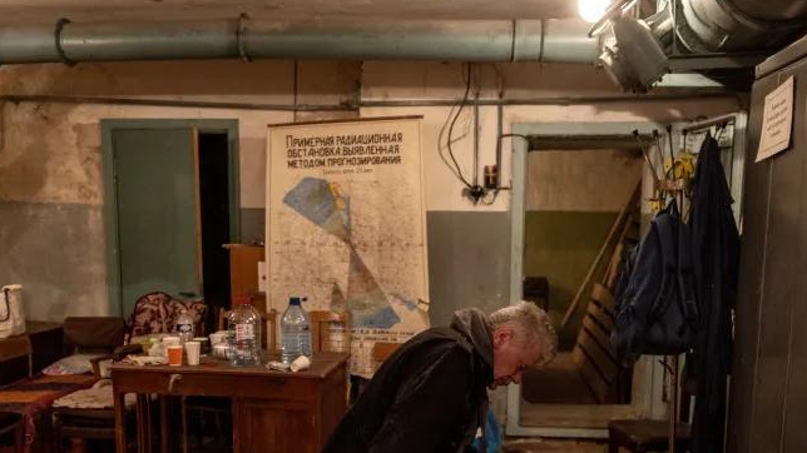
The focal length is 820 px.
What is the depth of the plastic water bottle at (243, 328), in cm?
432.0
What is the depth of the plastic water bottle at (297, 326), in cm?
473.0
